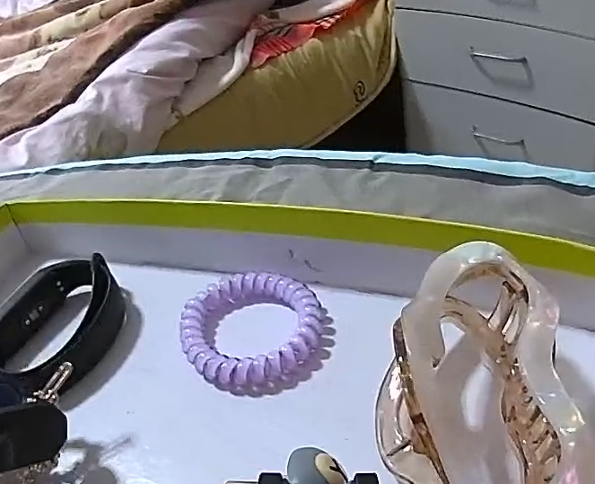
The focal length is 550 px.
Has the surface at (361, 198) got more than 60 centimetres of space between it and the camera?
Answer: No
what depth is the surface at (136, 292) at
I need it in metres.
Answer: 0.226 metres
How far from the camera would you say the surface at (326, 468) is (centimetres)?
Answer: 11.2 centimetres
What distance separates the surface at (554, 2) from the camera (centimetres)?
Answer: 71.2 centimetres
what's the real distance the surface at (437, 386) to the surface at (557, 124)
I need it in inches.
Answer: 32.9 inches
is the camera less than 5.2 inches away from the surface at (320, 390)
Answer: No
